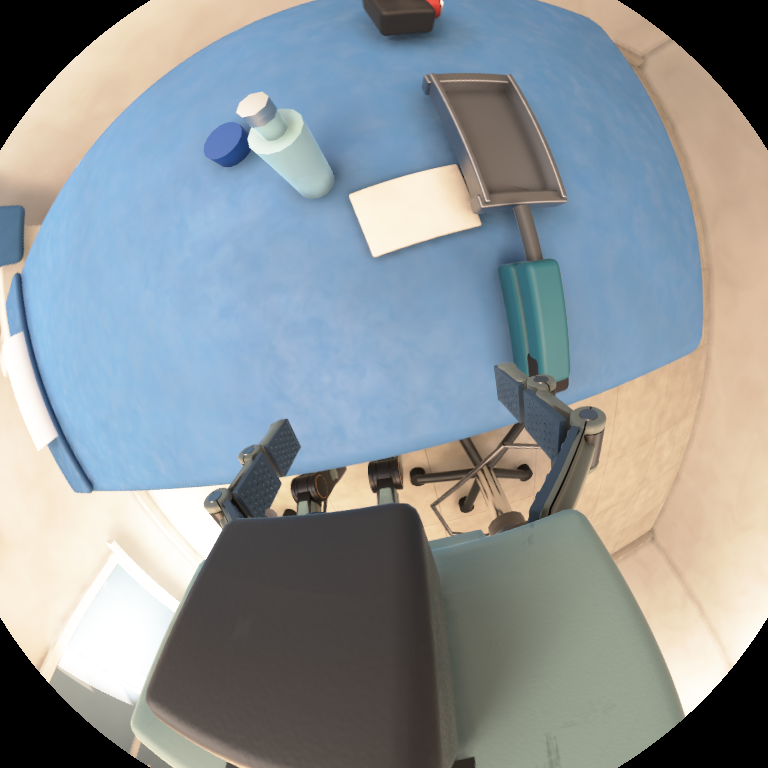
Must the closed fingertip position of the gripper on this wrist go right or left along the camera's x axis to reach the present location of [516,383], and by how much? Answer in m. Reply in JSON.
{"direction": "right", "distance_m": 0.064}

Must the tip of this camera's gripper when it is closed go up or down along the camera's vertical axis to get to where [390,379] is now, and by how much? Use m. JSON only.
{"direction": "up", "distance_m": 0.023}

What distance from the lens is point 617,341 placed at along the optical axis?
368 millimetres

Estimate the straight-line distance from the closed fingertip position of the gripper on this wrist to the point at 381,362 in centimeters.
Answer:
22.8

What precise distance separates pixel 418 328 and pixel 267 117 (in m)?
0.316

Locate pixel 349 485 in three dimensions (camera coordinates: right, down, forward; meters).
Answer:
(-0.186, 0.549, 1.387)

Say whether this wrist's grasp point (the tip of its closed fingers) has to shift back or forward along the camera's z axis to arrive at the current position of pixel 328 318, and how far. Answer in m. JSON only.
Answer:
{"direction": "forward", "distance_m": 0.200}

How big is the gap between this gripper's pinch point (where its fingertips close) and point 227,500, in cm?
11.0

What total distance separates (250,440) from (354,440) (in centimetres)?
19.7

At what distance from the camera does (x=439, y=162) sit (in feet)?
0.939

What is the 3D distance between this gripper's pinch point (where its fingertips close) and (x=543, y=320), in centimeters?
23.2

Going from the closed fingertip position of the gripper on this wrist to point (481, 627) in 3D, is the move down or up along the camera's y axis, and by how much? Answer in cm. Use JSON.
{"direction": "down", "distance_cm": 1.9}

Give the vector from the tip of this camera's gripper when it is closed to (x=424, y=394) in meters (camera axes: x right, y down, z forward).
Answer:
(0.057, 0.000, 0.239)

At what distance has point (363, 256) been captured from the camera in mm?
340

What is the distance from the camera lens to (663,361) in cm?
38.1

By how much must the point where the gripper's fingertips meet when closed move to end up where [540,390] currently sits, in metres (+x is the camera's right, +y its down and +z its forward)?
(0.071, -0.013, -0.055)

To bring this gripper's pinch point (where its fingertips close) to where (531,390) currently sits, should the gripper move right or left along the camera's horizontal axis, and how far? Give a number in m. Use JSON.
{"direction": "right", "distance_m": 0.067}

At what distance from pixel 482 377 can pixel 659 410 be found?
6.569ft

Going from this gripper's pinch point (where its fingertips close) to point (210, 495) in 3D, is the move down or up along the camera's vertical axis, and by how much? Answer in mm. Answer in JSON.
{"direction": "down", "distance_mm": 38}

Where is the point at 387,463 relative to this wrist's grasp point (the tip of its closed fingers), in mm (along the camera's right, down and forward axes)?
(5, 216, 599)
